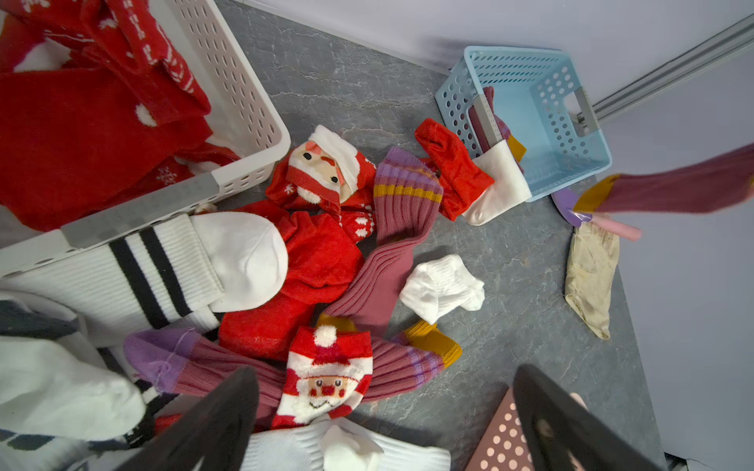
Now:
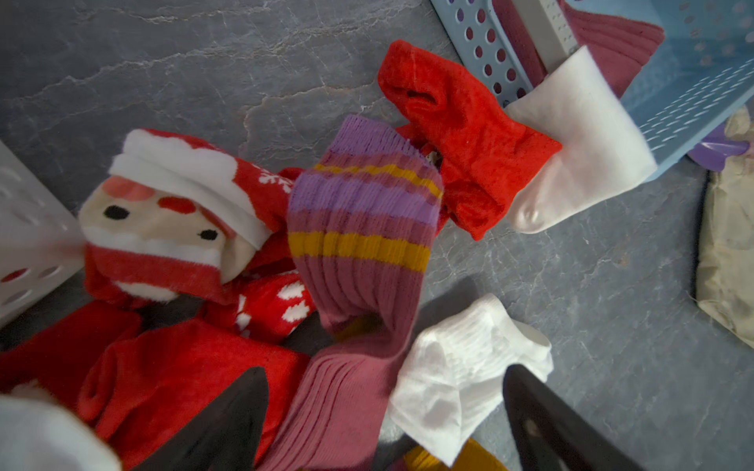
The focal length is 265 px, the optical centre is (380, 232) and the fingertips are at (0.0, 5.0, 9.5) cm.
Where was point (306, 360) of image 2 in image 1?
[367, 254]
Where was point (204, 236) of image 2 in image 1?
[332, 179]
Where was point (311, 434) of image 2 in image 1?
[364, 292]
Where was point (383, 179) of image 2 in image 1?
[418, 173]
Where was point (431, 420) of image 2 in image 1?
[424, 299]
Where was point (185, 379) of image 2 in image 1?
[320, 240]
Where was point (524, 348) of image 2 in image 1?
[471, 282]
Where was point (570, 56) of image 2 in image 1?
[498, 142]
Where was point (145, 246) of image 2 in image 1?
[314, 174]
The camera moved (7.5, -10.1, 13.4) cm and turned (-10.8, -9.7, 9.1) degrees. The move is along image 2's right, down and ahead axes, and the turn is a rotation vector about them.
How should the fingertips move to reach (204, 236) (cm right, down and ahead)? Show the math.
Match in image 1: (332, 179)
Lens distortion: small
With the camera's turn undone = (332, 179) rotated by (10.8, 9.7, -9.1) degrees = (364, 131)
Shift in x = 364 − 204 = 160 px
Pixels from centre = 364 − 380 = -16 px
Depth = (focal length × move right − pixels from centre × move ahead) ÷ shift = (265 × 7.5 − (-16) × 13.4) ÷ 160 = (1987.5 − (-214.4)) ÷ 160 = 2201.9 ÷ 160 = 13.8 cm
Right of the camera = (x − centre x) × depth ÷ focal length = (204 − 380) × 13.8 ÷ 265 = -9.2 cm
Down from the camera = (y − centre y) × depth ÷ focal length = (236 − 232) × 13.8 ÷ 265 = 0.2 cm
From the fingertips = (right, down, depth) − fingertips = (-9.2, 0.2, 13.8) − (0.0, 5.0, 9.5) = (-9.2, -4.8, 4.3) cm
Between the fingers? no
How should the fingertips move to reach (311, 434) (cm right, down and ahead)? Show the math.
Match in image 1: (364, 292)
Lens distortion: small
With the camera's turn undone = (364, 292) rotated by (10.8, 9.7, -9.1) degrees = (414, 240)
Shift in y = 240 − 434 = -194 px
Pixels from centre = 240 − 232 = 8 px
Depth = (focal length × move down − pixels from centre × move ahead) ÷ shift = (265 × (-10.1) − 8 × 13.4) ÷ (-194) = (-2676.5 − 107.2) ÷ (-194) = -2783.7 ÷ (-194) = 14.3 cm
Right of the camera ≈ -3.7 cm
Down from the camera ≈ 10.2 cm
From the fingertips = (right, down, depth) − fingertips = (-3.7, 10.2, 14.3) − (0.0, 5.0, 9.5) = (-3.7, 5.2, 4.8) cm
Between the fingers? no
